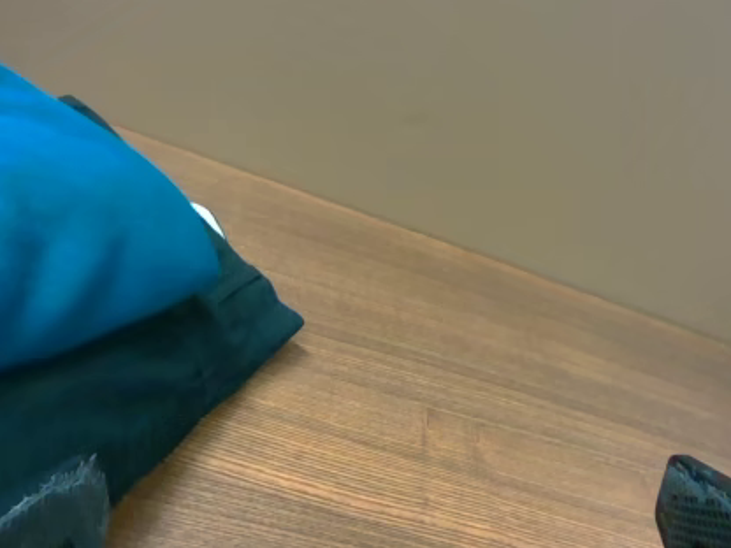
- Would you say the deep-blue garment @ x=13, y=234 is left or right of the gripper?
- Left.
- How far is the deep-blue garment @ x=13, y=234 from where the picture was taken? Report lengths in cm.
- Roughly 20.1 centimeters.
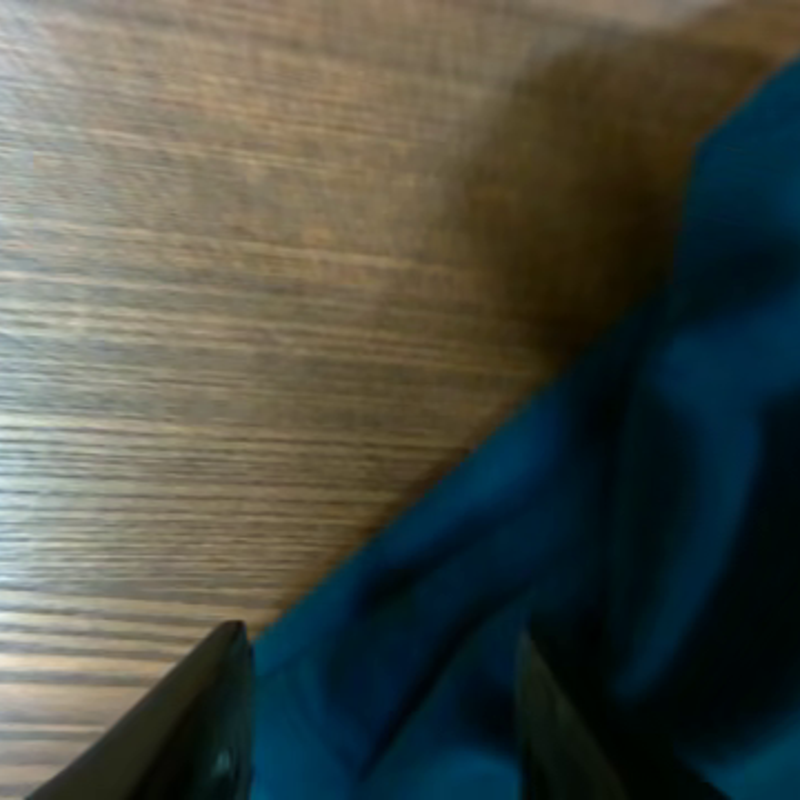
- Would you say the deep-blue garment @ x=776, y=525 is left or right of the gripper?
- Right.
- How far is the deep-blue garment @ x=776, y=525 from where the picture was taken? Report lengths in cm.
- Roughly 13.6 centimeters.
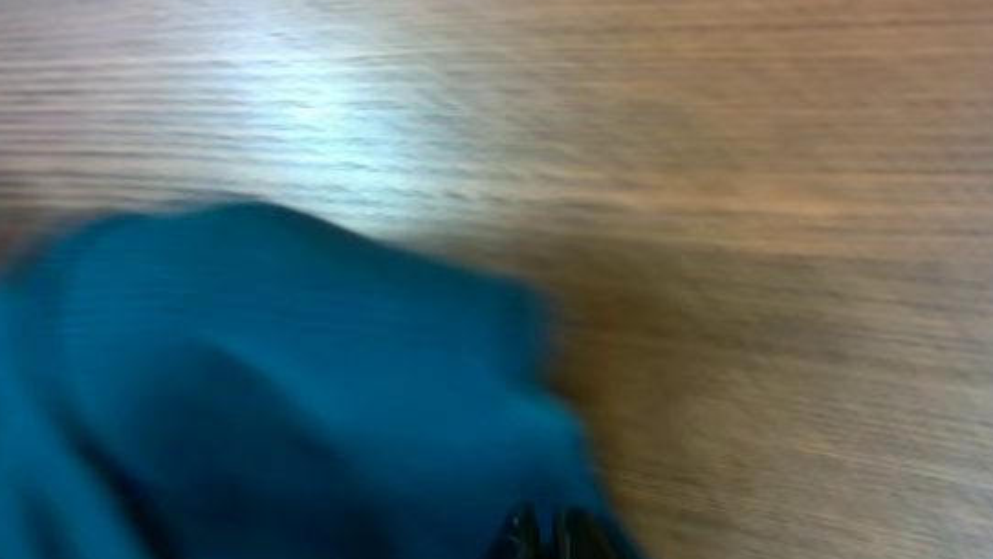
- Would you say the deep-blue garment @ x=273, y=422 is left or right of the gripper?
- Left.
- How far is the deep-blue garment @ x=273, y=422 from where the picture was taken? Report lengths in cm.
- Roughly 14.9 centimeters.
